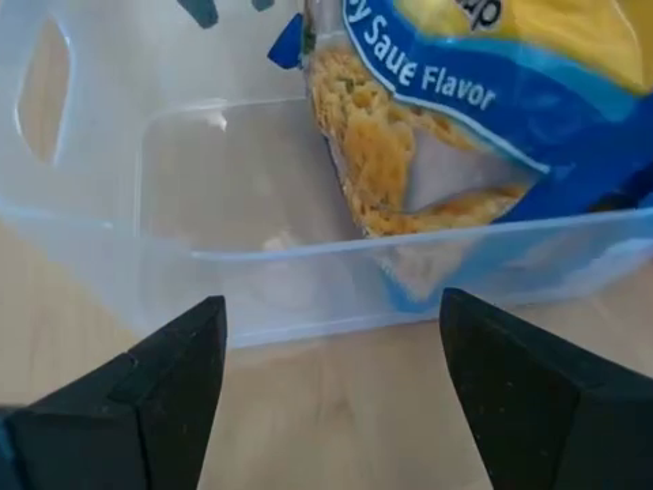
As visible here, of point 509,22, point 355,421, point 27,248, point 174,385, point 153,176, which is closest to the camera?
point 174,385

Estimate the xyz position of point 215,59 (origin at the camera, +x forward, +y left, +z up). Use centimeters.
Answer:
(23.3, 6.0, 10.0)

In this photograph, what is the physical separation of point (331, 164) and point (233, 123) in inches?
2.05

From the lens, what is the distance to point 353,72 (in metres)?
0.145

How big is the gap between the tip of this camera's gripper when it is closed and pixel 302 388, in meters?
0.037

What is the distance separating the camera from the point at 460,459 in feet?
0.416

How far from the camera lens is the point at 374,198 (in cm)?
14.6

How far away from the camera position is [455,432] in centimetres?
13.1

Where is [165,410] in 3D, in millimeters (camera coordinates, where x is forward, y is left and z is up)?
(66, 25, -26)

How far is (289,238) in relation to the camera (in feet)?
0.550

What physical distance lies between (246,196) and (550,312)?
11.9 centimetres

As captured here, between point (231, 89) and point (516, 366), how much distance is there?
7.44 inches

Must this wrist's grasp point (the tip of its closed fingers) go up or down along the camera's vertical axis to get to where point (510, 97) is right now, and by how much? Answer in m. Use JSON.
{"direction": "up", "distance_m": 0.055}

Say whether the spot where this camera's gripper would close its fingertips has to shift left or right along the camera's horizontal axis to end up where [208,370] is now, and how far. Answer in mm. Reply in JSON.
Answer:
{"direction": "left", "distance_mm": 24}

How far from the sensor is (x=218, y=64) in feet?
0.756

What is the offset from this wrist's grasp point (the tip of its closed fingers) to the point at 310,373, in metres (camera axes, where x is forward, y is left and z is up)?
(0.029, 0.005, -0.021)

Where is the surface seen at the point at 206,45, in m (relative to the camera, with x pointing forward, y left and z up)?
(0.240, 0.067, 0.110)

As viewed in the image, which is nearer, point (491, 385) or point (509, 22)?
point (491, 385)

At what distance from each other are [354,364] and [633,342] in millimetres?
93

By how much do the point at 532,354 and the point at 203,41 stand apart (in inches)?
9.26

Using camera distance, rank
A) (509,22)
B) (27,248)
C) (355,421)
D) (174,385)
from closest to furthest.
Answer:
(174,385)
(509,22)
(355,421)
(27,248)

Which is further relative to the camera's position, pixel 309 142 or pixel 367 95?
pixel 309 142

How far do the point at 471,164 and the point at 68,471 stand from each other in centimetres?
11.5

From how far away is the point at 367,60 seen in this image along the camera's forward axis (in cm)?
13.9

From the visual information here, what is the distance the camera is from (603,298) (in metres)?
0.165

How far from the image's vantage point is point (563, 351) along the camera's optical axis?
0.079m

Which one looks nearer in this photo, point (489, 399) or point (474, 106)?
point (489, 399)
